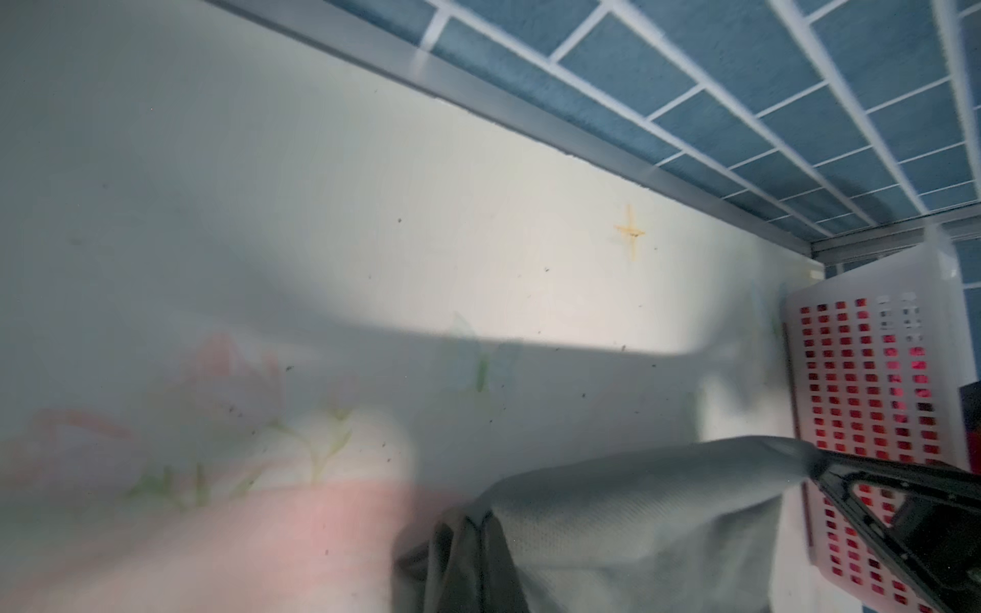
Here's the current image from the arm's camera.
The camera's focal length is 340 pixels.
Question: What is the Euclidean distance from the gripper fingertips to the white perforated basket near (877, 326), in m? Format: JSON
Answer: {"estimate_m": 0.426}

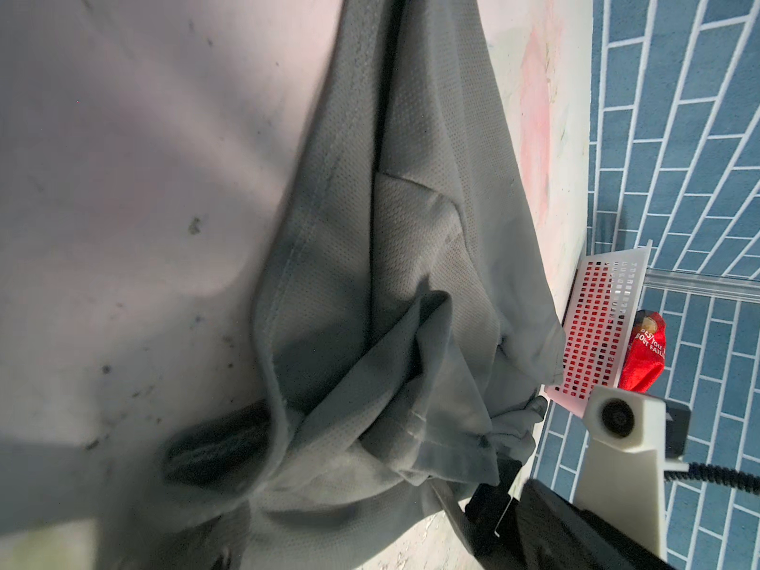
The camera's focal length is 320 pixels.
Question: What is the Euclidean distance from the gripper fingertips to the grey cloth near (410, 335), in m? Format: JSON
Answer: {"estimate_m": 0.052}

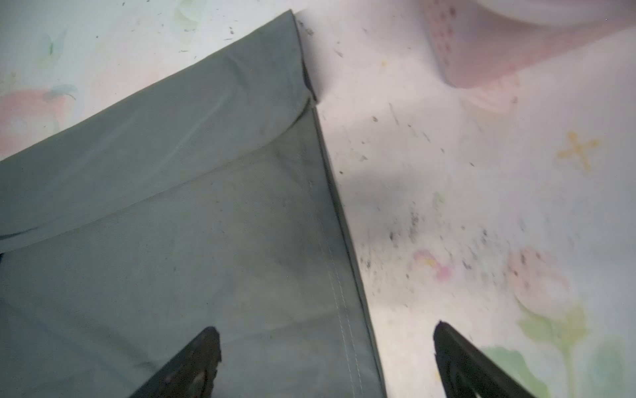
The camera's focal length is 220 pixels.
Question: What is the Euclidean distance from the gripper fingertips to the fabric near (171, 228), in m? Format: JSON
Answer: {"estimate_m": 0.180}

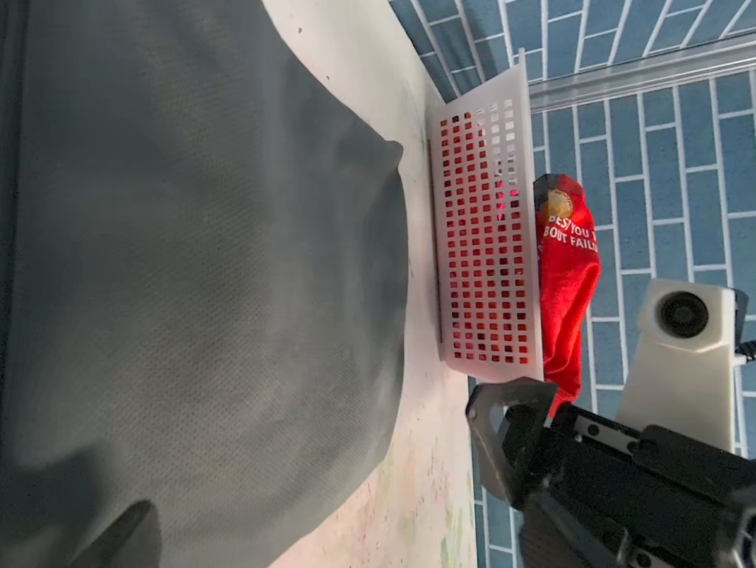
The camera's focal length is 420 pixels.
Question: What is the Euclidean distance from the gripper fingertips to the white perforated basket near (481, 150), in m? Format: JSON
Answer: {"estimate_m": 0.429}

